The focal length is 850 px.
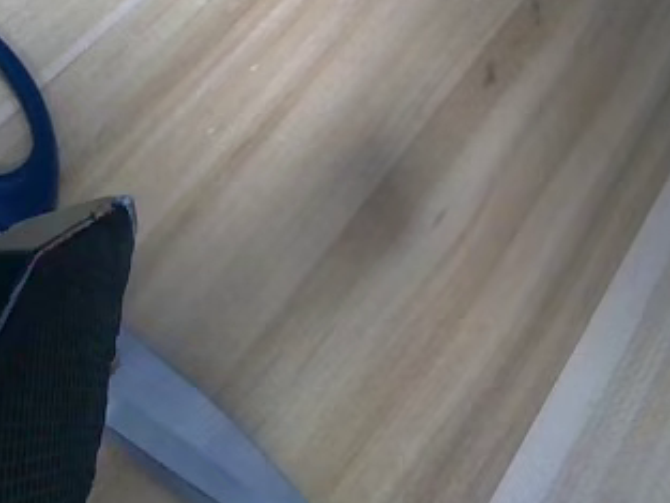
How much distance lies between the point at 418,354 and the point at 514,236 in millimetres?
38

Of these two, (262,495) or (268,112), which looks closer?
(262,495)

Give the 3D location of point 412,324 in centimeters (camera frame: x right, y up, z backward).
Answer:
(1.7, -1.6, -18.9)

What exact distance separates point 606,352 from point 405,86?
3.16 inches

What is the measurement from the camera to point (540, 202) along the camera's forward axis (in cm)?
20.5

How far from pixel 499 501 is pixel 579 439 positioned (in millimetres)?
22

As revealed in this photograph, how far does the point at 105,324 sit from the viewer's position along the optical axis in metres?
0.10

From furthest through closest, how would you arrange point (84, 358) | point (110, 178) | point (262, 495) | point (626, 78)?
point (626, 78) > point (110, 178) > point (262, 495) > point (84, 358)

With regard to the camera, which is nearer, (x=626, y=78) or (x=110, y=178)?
(x=110, y=178)

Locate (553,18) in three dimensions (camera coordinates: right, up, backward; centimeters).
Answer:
(6.1, 6.5, -22.9)

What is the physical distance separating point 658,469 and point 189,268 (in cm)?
10.9

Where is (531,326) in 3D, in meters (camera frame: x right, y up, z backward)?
(0.044, -0.016, -0.192)

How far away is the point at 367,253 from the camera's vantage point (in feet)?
0.64

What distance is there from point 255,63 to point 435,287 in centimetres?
7.3

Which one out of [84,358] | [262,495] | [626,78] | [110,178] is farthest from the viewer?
[626,78]

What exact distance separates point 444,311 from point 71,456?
11.8cm

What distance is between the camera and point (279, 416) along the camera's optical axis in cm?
17.7

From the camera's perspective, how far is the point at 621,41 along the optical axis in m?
0.23

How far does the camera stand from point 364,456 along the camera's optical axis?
176 millimetres

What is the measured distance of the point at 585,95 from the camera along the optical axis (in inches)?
8.65

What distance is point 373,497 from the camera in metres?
0.17

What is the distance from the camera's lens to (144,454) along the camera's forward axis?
0.17 metres

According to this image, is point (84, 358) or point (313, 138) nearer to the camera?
point (84, 358)
